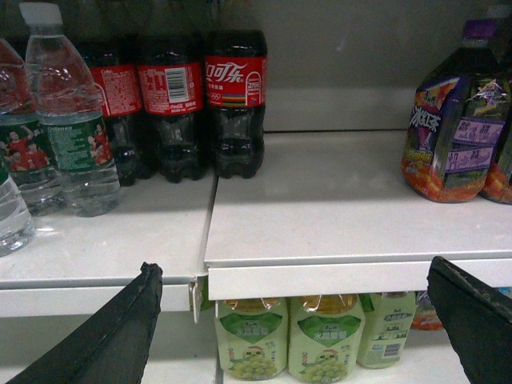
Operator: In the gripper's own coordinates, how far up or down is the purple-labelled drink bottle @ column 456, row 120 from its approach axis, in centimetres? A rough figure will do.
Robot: Move 3 centimeters down.
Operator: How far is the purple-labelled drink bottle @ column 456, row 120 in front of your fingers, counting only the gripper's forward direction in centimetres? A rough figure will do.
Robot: Looks like 27 centimeters.
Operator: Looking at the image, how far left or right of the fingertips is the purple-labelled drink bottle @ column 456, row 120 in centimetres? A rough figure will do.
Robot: About 20 centimeters to the right, I think.
